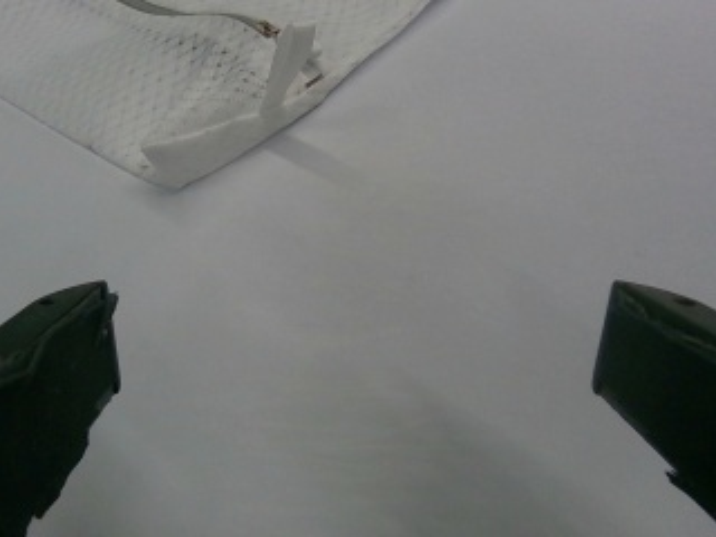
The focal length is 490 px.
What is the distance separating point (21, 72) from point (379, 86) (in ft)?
0.560

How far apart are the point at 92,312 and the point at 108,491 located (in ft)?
0.250

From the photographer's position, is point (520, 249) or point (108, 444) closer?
point (108, 444)

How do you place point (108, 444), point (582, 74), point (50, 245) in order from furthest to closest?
1. point (582, 74)
2. point (50, 245)
3. point (108, 444)

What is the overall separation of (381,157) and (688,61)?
14.2cm

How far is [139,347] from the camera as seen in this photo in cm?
14.7

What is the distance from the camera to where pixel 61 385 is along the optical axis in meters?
0.068

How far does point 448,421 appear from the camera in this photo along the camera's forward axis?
0.140 meters

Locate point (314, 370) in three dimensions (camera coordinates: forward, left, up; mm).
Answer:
(146, 13, -31)

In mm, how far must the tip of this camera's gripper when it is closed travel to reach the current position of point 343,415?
45

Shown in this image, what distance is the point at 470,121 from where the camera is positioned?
0.662 feet

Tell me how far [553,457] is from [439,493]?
33 mm

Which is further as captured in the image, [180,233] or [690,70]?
[690,70]

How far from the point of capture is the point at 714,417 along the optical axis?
0.070 meters

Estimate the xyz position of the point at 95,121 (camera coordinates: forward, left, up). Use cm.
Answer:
(19.9, 11.3, 6.3)

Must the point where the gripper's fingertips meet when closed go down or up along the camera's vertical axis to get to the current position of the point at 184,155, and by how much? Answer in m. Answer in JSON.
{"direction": "up", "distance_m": 0.048}

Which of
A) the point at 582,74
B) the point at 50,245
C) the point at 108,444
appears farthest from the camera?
the point at 582,74

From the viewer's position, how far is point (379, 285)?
16.2 centimetres

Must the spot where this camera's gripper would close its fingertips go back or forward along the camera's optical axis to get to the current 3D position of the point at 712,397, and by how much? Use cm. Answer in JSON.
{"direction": "back", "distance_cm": 4.3}

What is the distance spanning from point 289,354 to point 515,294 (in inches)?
2.95

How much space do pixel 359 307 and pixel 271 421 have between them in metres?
0.045

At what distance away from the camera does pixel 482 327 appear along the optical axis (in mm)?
155

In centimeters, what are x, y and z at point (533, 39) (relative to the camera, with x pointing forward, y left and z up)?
(23.1, -8.0, 10.6)

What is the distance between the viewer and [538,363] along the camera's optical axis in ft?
0.491

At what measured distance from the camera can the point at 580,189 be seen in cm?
18.4

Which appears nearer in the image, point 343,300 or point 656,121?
point 343,300

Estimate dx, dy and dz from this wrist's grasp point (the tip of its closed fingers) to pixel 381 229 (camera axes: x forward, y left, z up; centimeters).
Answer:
(6.0, -1.0, 2.0)
